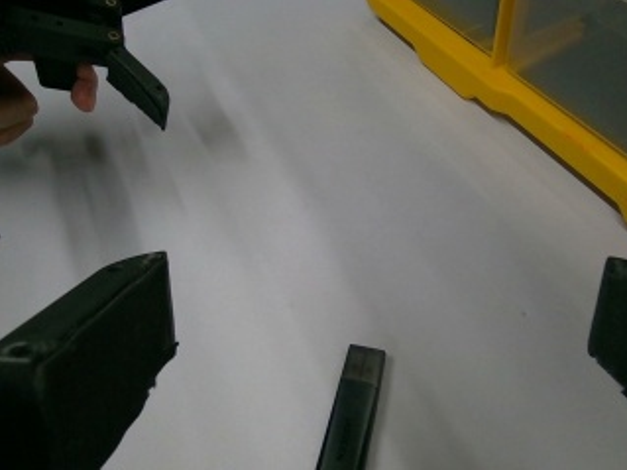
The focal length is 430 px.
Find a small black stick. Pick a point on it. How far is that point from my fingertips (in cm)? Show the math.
Where the fingertips would meet: at (371, 258), depth: about 11.2 cm
Small black stick: at (352, 406), depth: about 16.8 cm
Ahead = object depth - fingertip depth = 16.8 - 11.2 = 5.6 cm
Right of the fingertips: about -0.3 cm
Down from the fingertips: about 6.1 cm
Distance = sqrt(ahead^2 + right^2 + down^2) = sqrt(5.6^2 + (-0.3)^2 + 6.1^2) = 8.3 cm
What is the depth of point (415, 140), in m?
0.254
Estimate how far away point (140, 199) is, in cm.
26.5
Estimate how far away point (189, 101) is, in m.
0.313
